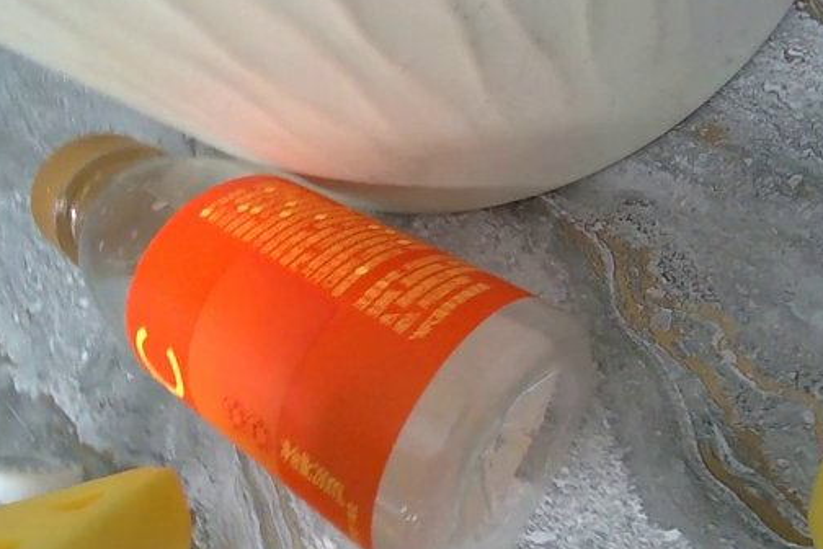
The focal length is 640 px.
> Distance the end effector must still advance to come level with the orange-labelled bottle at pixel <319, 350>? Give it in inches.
Approximately 0.9 in
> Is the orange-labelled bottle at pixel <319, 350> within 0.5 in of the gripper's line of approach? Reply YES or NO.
NO
